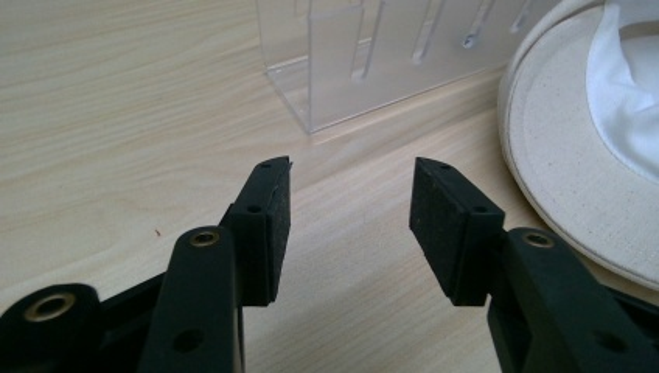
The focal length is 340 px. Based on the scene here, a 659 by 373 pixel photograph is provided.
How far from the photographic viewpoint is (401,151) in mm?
188

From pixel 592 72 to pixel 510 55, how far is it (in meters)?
0.057

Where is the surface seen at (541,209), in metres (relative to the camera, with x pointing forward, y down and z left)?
(0.155, 0.010, -0.098)

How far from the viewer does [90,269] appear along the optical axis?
5.60 inches

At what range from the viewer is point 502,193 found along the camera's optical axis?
6.91 inches

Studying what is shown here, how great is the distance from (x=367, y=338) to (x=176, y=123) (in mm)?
153

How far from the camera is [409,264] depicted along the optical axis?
150mm

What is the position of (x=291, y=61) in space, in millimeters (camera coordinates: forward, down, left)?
(224, -83, 25)

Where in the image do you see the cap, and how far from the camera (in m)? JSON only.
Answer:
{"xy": [577, 163], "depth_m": 0.167}

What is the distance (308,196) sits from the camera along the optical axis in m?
0.168

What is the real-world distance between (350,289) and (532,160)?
109 mm

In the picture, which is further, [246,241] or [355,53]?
[355,53]

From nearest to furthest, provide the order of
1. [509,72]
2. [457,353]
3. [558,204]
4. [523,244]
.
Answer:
[523,244], [457,353], [558,204], [509,72]

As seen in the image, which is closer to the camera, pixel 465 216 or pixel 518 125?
pixel 465 216

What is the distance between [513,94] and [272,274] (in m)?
0.156

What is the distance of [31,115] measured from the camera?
0.191m

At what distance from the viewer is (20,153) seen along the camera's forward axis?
0.175 metres

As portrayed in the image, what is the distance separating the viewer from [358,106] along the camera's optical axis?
0.193 metres
